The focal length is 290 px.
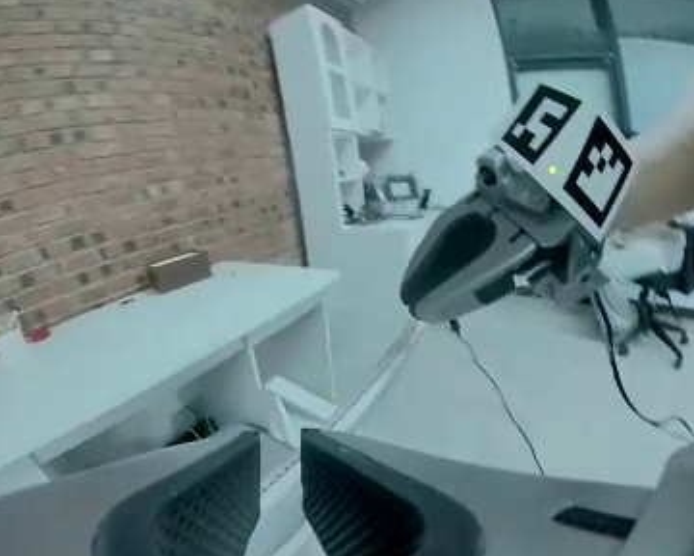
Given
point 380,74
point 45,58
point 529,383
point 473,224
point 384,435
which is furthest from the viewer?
point 380,74

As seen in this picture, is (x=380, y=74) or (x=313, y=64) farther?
(x=380, y=74)

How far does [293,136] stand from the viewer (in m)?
1.407

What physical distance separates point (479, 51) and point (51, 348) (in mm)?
2847

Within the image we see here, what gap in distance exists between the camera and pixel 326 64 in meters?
1.244

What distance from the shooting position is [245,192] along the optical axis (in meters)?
1.273

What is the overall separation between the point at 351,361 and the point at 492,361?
0.766m

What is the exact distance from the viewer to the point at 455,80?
1.968 metres

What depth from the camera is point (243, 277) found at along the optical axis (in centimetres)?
92.0

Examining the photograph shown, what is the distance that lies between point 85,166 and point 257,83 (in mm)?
948

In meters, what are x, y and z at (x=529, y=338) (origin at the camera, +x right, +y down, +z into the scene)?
(1.117, 0.350, 1.692)

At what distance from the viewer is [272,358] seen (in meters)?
1.096

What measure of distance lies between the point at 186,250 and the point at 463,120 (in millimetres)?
2114

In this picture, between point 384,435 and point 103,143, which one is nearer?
point 103,143

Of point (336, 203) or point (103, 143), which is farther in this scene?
point (336, 203)

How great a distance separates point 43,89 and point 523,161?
115.3cm

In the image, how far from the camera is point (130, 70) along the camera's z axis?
721 mm

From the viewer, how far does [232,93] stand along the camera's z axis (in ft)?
3.732

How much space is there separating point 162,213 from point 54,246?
1.319ft

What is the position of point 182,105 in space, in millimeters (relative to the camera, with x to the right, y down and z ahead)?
(-609, -698, 929)

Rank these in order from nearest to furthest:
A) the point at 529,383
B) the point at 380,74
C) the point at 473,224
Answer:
1. the point at 473,224
2. the point at 529,383
3. the point at 380,74

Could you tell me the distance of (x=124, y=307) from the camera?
716mm

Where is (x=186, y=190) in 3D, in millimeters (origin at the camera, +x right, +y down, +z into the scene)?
(-612, -356, 995)
